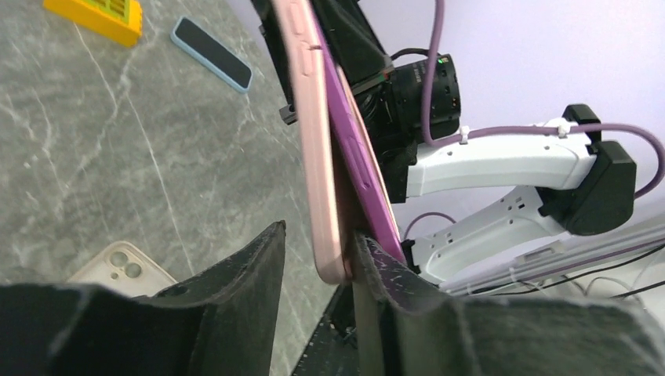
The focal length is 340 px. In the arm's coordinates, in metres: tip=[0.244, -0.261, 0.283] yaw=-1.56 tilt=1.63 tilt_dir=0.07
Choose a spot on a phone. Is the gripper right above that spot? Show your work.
Phone: pixel (361, 168)
Going straight down, the gripper lands at: (317, 229)
Offset right in the image ≈ -0.010 m (as if seen from straight overhead; perspective puts the point's pixel right of the landing spot)
Offset up in the image ≈ 0.006 m
Image right, in the arm's axes = (cos(yaw), sin(yaw)) = (cos(-1.56), sin(-1.56)) = (0.011, -1.000)
Image up, in the arm's axes = (-sin(yaw), cos(yaw)) = (1.000, 0.011)
Move = offset right × image right + offset up × image up = -0.010 × (0.011, -1.000) + 0.006 × (1.000, 0.011) = (0.006, 0.010) m
Target = tip + move = (0.244, -0.261) + (0.006, 0.010) = (0.250, -0.251) m
Distance to move = √(0.006² + 0.010²) = 0.012 m
Lined up (within 0.02 m)? 0.012 < 0.02, so yes
